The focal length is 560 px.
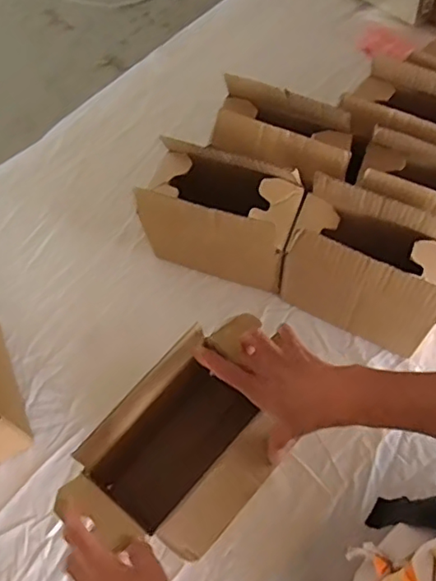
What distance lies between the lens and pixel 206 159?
0.666m

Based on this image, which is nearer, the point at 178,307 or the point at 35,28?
the point at 178,307

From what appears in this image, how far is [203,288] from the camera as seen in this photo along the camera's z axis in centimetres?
75.5

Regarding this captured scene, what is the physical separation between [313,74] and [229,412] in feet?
1.929

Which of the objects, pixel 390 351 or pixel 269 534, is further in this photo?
pixel 390 351

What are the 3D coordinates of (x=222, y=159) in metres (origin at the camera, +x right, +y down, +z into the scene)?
(0.005, -0.155, 0.661)

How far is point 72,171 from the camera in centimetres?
81.5

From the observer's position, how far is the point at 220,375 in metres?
0.531

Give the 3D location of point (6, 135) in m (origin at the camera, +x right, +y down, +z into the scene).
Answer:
(-0.680, -0.499, 1.806)

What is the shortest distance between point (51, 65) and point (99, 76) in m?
0.279

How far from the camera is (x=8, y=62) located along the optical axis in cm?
210.8

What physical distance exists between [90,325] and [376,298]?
36.8 centimetres

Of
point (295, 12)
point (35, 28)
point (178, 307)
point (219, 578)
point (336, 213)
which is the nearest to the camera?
point (219, 578)

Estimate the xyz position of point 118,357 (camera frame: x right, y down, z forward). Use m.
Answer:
(-0.127, 0.086, 0.717)

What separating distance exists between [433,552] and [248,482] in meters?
0.268

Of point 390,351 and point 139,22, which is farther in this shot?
point 139,22

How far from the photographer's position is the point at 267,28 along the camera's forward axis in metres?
1.061

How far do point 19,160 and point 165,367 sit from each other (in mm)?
437

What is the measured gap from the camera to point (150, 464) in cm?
65.3

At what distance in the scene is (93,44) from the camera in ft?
7.176

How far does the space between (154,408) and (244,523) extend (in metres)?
0.162

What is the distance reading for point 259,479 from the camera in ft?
1.761

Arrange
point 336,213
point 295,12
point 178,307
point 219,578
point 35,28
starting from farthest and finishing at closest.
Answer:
point 35,28 → point 295,12 → point 178,307 → point 336,213 → point 219,578
